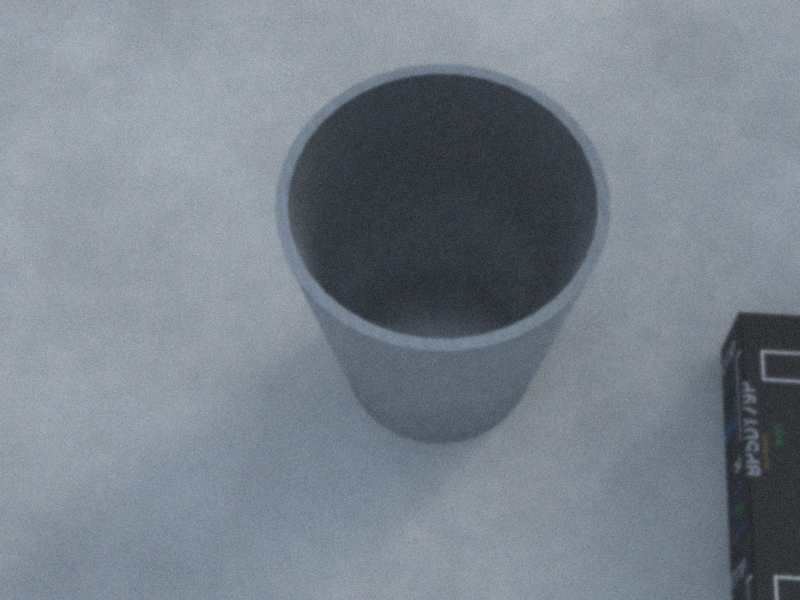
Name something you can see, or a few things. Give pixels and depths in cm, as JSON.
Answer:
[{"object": "cup", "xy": [441, 240], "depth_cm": 38.2}]

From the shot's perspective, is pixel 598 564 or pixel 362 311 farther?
pixel 362 311

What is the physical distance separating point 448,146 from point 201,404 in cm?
10.7

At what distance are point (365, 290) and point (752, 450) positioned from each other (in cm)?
11.9

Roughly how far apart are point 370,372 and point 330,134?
0.198 ft

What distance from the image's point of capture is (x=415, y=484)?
0.371m

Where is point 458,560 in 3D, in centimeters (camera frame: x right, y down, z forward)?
(1.6, 7.2, 36.1)

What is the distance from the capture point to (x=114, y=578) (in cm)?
36.0

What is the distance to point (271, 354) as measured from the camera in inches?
15.38

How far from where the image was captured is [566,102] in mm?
431

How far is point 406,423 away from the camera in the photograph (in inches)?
14.17

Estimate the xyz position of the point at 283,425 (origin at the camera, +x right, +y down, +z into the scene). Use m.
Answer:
(-0.034, 0.037, 0.380)

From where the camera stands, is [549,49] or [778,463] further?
[549,49]

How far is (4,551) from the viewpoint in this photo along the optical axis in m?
0.364

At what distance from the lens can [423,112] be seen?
33.8cm

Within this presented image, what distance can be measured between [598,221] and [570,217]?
1.02 inches

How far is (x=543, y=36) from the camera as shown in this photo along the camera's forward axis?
0.443 m

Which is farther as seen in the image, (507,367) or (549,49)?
(549,49)
